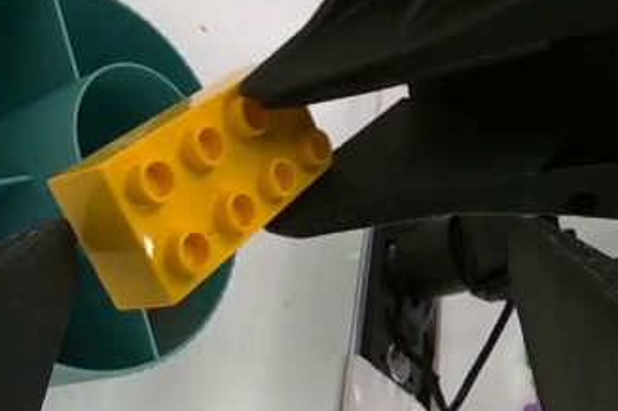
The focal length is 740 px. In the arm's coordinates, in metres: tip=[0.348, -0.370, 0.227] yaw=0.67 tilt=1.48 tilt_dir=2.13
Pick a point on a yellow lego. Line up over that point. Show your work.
Yellow lego: at (162, 207)
Spot straight below the gripper: (234, 251)
Error right in the image ≈ -0.019 m
Error up in the image ≈ 0.004 m
Image right, in the arm's axes = (cos(yaw), sin(yaw)) = (cos(0.67), sin(0.67)) = (0.784, 0.621)
Image up, in the arm's axes = (-sin(yaw), cos(yaw)) = (-0.621, 0.784)
Move = error right × image right + error up × image up = -0.019 × (0.784, 0.621) + 0.004 × (-0.621, 0.784) = (-0.017, -0.009) m
Goal = tip + move = (0.348, -0.370) + (-0.017, -0.009) = (0.331, -0.379) m
Length of the move = √((-0.017)² + (-0.009)²) = 0.019 m
Lined up to begin with (within 0.02 m)? 0.019 < 0.02, so yes
